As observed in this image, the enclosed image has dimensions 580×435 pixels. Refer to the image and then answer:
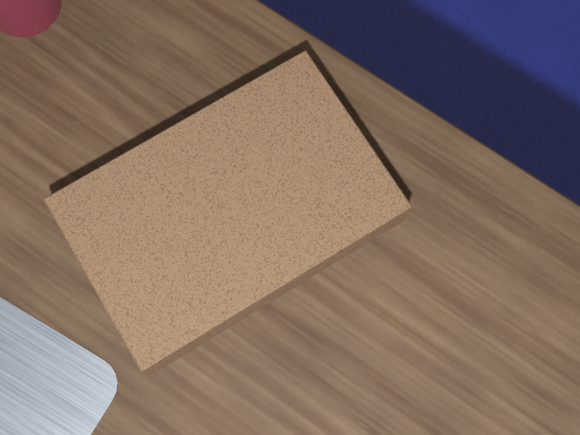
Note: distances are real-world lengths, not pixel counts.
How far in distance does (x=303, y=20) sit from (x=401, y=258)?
806mm

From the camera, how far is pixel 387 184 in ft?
1.59

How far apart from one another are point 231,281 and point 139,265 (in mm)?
52

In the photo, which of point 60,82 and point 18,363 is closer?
point 18,363

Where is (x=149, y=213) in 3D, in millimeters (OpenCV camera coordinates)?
(-79, -2, 481)

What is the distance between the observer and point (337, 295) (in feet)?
1.64

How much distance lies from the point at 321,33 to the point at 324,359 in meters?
0.83

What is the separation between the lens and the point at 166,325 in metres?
0.46

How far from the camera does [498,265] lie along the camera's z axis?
1.653 feet

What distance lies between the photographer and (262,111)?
0.50 meters

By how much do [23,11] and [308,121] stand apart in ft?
0.59

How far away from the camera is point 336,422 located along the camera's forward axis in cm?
48.0

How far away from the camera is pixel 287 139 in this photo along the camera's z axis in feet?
1.61

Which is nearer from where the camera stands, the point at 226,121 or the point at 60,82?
the point at 226,121

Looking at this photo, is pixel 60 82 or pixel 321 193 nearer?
pixel 321 193

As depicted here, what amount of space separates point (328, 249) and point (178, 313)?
0.09m

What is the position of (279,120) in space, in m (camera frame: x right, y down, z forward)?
(-0.006, -0.055, 0.495)

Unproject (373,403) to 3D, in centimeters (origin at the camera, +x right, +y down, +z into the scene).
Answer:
(4.7, 10.4, 48.3)

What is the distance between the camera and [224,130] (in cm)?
49.4

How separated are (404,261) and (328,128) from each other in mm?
90

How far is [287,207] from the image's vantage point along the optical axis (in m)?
0.48
